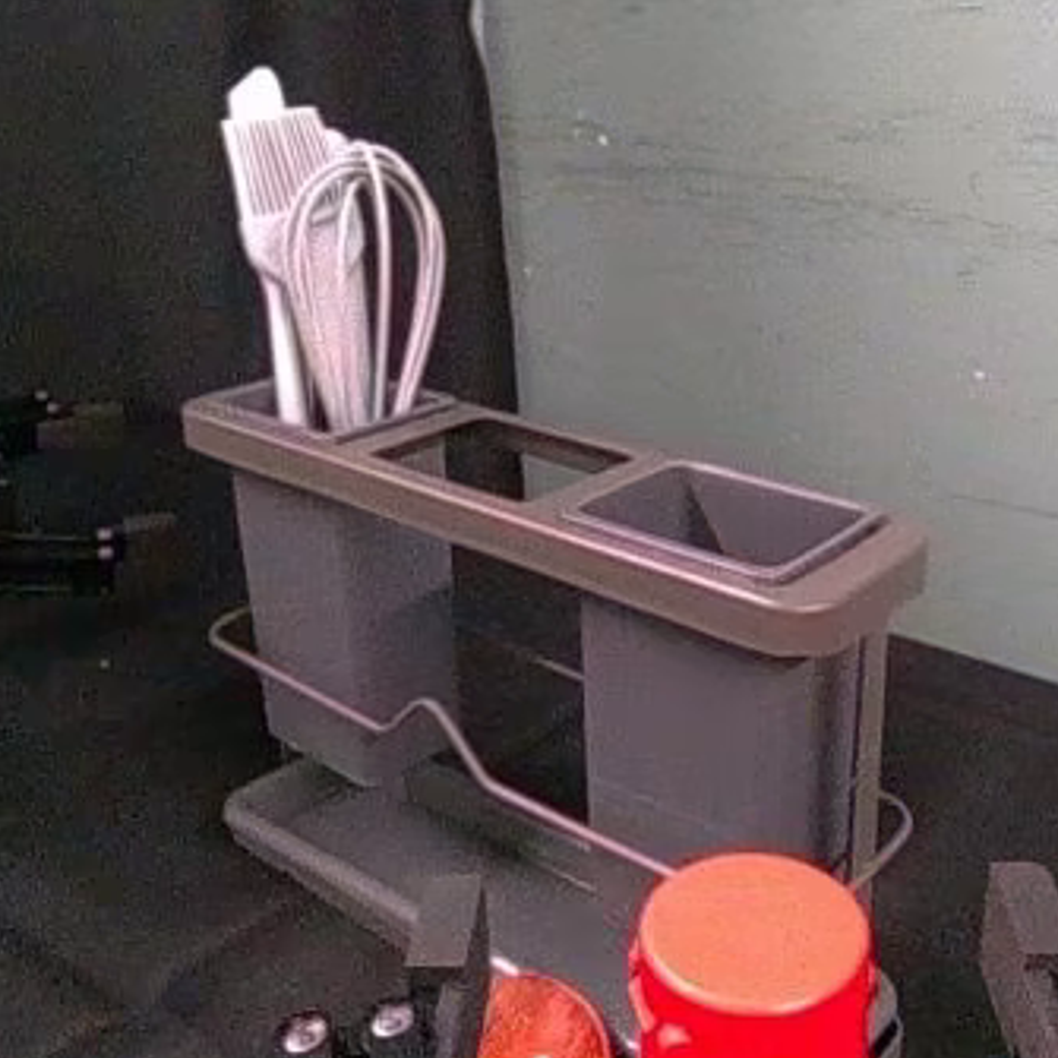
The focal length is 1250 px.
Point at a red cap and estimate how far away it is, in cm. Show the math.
Pixel: (753, 993)
Edges: (633, 1005), (873, 1005)
Size in the image = 873 - 633 = 240 px
True size: about 2.8 cm
Depth = focal length * true size / size in the image = 1250 * 2.8 / 240 = 14.6 cm
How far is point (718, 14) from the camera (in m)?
0.871
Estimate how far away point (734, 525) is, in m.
0.324
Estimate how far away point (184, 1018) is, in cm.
36.5
